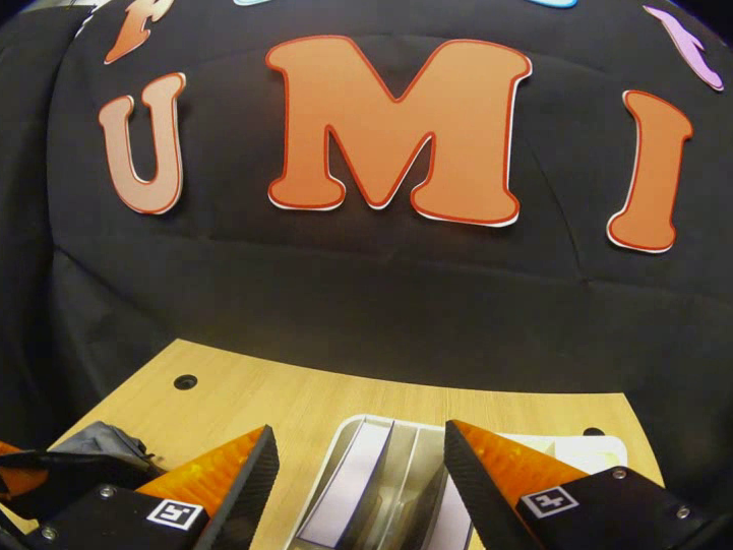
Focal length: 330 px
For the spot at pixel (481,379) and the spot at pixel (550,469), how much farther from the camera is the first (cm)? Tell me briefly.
That's about 51.5 cm.

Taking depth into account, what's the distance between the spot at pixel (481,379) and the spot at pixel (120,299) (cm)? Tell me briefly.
It comes to 90.5 cm.

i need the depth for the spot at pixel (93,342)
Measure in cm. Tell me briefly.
I'd say 63.3 cm.

